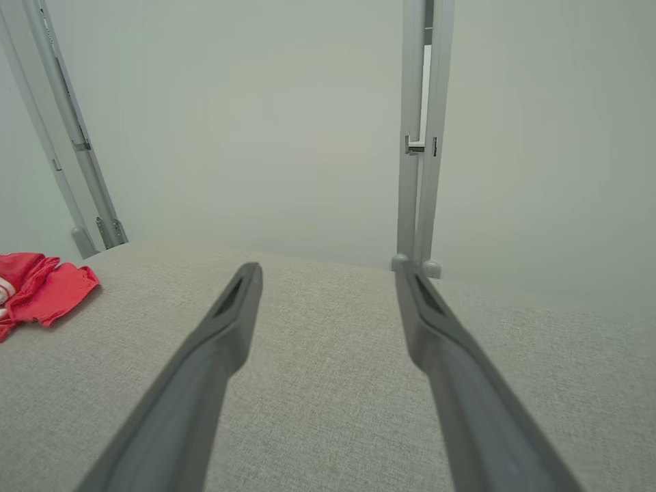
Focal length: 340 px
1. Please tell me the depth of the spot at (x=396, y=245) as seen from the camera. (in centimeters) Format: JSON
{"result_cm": 76.7}
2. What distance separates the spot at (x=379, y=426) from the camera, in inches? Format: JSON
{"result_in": 10.2}
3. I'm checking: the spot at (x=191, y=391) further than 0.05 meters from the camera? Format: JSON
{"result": true}
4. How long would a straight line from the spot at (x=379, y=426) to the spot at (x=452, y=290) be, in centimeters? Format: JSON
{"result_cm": 22.0}
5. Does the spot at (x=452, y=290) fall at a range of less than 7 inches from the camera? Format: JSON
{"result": false}
